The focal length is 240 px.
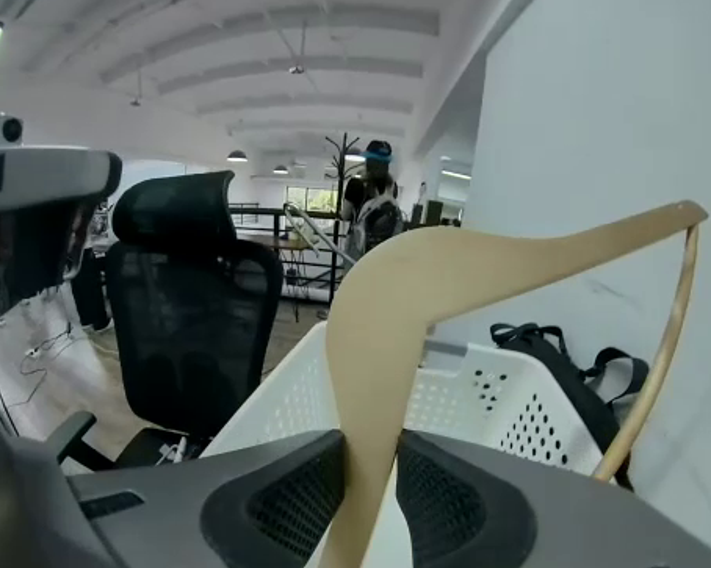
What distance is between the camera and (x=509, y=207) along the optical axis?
74.9cm

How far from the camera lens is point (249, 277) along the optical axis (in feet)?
1.565

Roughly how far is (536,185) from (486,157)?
496 mm

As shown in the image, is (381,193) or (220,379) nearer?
(220,379)

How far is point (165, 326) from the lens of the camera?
0.488 m

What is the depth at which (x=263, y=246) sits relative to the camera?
46.1 cm

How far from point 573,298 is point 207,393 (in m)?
0.895

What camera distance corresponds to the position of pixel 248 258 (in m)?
0.471

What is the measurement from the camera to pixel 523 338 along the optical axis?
41.9 centimetres

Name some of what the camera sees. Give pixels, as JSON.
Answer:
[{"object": "hanger", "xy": [495, 276]}, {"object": "basket", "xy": [505, 399]}]

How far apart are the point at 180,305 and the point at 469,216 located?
4.074 ft

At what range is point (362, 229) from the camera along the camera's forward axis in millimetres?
1521

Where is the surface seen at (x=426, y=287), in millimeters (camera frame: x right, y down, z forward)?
(34, 1, 111)

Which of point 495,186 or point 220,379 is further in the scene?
point 495,186

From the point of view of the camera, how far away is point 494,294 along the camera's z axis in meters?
0.105

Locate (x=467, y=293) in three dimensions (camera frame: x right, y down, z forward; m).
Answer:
(0.054, 0.004, 0.107)

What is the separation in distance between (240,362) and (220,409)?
0.161 metres

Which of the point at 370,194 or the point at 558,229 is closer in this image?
the point at 558,229
